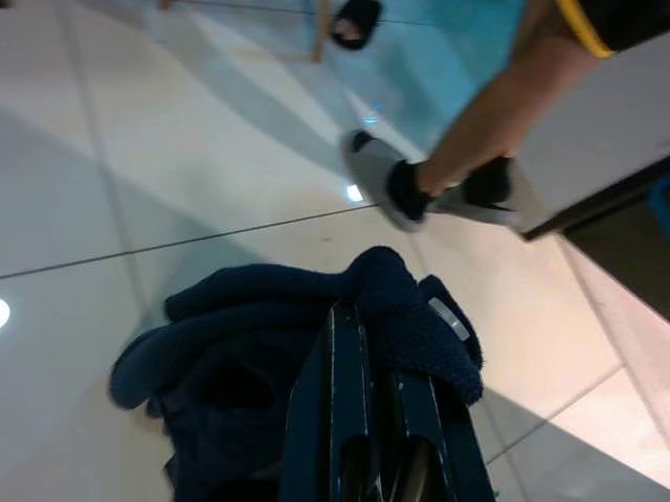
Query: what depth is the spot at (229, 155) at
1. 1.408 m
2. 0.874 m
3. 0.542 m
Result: 2.
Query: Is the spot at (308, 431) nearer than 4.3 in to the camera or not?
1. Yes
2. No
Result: 1.
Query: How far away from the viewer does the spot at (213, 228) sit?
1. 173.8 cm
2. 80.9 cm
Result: 2.
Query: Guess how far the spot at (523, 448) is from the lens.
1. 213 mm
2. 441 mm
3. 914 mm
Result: 3.
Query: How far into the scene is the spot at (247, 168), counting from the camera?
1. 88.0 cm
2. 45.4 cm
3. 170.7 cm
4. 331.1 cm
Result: 1.
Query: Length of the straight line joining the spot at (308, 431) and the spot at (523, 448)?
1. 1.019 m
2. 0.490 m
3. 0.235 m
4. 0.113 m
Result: 1.
